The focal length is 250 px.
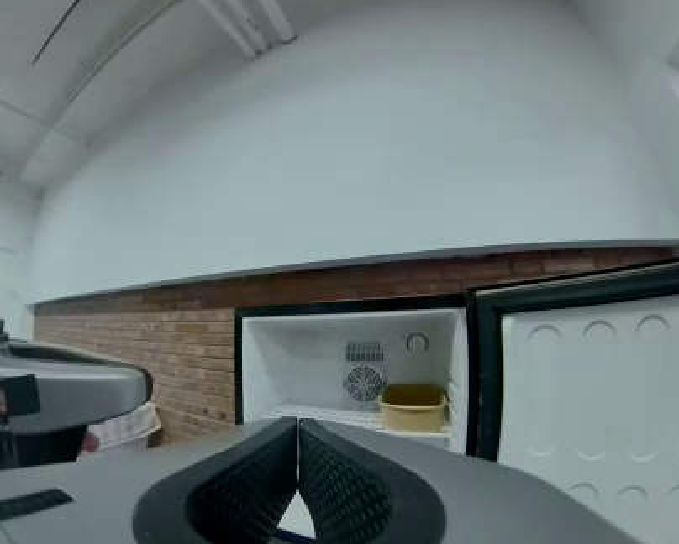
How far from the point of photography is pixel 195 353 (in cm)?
110.0

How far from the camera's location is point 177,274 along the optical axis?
107.3 centimetres

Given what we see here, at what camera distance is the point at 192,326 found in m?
1.14

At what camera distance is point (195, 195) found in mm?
1137

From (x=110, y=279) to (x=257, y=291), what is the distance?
110.0 cm

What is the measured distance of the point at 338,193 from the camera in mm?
958

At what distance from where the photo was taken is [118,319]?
1.32m

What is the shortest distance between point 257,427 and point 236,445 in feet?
0.06

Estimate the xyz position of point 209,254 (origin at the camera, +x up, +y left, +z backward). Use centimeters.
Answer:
(8.5, 58.1, -104.4)

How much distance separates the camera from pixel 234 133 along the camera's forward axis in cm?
115.4

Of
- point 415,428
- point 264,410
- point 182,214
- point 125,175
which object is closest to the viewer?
point 415,428

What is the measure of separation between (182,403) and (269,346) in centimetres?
100.0

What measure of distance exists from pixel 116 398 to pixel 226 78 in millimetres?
1859

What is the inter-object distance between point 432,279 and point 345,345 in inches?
18.71

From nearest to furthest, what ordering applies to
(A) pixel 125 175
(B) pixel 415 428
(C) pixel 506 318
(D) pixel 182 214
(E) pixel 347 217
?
(C) pixel 506 318 < (B) pixel 415 428 < (E) pixel 347 217 < (D) pixel 182 214 < (A) pixel 125 175

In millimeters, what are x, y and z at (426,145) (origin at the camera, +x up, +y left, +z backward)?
(489, -339, -921)

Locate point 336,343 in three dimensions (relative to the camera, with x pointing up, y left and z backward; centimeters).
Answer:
(-17.6, 0.5, -61.0)

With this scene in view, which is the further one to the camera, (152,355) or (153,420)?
(152,355)

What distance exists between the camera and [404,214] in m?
0.89

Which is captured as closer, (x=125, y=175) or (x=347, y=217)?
(x=347, y=217)

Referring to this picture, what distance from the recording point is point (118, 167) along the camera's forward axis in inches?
57.28

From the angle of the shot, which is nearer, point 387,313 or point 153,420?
point 387,313

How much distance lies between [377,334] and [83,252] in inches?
89.12
